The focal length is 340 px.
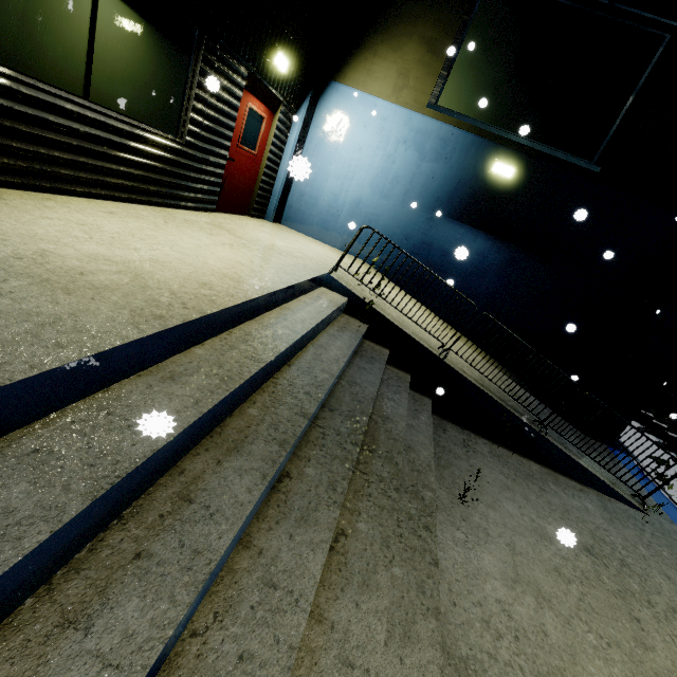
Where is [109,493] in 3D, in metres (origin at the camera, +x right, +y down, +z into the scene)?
(-0.94, 0.64, 1.39)

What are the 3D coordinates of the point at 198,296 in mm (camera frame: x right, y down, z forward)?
(-1147, -342, 2770)

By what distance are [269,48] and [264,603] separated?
26.0 ft

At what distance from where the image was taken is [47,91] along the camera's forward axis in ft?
10.9

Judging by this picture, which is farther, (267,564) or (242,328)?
(242,328)

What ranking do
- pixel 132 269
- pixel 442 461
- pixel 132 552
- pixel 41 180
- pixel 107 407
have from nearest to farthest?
pixel 132 552
pixel 107 407
pixel 132 269
pixel 41 180
pixel 442 461

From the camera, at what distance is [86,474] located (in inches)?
54.8

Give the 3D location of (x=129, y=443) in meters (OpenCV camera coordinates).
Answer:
(-0.99, 0.50, 1.60)

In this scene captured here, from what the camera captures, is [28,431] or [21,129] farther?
[21,129]

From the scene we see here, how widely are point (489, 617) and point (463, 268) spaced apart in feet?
23.5

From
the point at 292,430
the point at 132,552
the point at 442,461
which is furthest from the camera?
the point at 442,461

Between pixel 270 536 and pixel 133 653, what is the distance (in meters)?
0.89

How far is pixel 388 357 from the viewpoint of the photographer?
230 inches

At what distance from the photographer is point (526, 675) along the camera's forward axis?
2570 mm

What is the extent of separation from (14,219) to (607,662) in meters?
6.24

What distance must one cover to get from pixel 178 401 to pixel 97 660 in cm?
111

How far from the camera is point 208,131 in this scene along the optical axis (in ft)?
18.3

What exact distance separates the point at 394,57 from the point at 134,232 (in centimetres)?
731

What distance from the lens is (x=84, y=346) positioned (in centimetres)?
169

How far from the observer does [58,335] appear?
66.5 inches

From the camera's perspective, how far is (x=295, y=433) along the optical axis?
254 cm

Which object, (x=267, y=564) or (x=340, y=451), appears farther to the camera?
(x=340, y=451)

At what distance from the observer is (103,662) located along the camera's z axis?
1.13m
